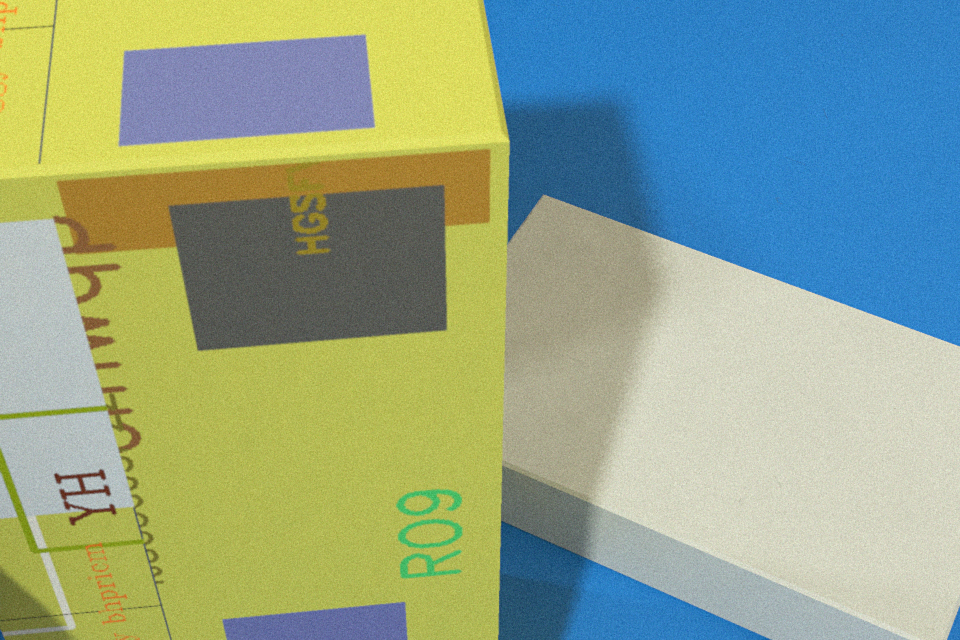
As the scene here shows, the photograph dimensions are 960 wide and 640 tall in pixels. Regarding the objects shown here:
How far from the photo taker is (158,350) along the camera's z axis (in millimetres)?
189

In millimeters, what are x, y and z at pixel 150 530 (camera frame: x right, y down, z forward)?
(-45, 29, 216)

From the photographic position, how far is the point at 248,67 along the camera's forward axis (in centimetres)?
17.7

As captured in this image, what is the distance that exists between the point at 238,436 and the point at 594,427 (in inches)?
6.53

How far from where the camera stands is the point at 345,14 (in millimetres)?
183

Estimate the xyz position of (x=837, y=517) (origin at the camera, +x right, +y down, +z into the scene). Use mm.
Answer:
(78, 43, 342)

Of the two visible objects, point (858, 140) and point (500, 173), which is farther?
point (858, 140)

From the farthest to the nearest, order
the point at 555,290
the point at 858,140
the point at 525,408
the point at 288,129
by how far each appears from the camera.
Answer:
1. the point at 858,140
2. the point at 555,290
3. the point at 525,408
4. the point at 288,129

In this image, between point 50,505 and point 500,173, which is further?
point 50,505

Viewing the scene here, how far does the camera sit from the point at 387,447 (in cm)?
20.8

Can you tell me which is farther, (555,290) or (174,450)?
(555,290)

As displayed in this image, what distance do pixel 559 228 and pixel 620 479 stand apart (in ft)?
0.26

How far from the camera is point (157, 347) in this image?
0.19 meters

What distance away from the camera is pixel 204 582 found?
227mm

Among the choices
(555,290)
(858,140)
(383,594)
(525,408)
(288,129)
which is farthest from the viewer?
(858,140)

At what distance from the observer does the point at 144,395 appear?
195 millimetres

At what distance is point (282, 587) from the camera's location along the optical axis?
0.23 m

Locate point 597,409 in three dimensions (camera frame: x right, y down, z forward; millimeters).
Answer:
(27, 21, 362)

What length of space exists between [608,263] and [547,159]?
69mm

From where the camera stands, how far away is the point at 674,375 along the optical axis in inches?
14.50

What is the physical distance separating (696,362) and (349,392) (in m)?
0.18

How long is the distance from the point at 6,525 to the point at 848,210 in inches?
11.31

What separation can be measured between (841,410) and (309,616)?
16.7cm
